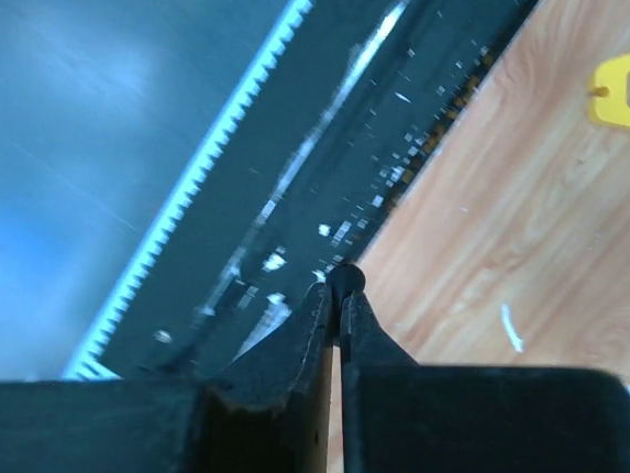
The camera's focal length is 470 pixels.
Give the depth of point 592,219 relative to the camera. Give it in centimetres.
The depth is 28.9 cm.
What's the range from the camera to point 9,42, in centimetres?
I'd say 38.5 cm.
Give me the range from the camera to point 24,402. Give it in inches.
I'd say 1.4 in.
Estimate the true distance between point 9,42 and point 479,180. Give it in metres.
Just about 0.371 m.
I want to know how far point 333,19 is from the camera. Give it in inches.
Estimated at 12.6 in.
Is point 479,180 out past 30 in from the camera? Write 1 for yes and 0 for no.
0
